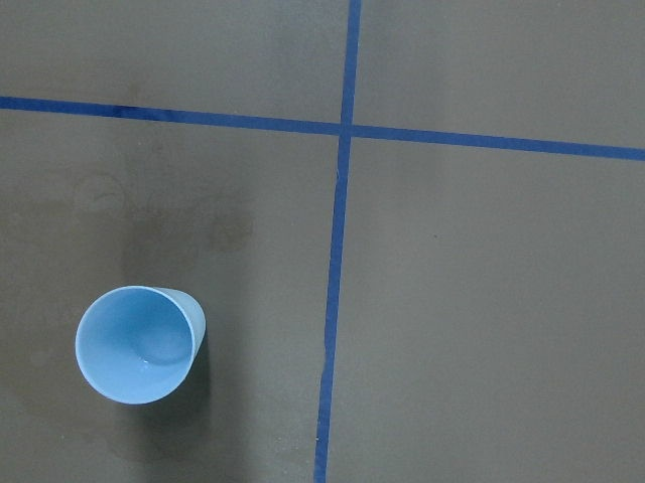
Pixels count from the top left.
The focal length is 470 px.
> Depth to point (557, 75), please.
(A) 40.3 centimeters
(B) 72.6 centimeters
(A) 40.3 centimeters
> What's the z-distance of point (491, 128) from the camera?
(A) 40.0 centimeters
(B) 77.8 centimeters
(A) 40.0 centimeters
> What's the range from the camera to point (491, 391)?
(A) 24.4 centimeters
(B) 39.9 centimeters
(B) 39.9 centimeters
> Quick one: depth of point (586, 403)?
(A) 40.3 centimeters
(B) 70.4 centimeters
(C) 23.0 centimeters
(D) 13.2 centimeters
(A) 40.3 centimeters
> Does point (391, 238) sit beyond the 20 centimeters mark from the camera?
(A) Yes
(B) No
(A) Yes
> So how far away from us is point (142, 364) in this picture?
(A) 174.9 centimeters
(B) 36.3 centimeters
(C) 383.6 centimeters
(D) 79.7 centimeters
(B) 36.3 centimeters
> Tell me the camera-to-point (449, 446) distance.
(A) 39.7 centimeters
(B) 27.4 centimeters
(A) 39.7 centimeters
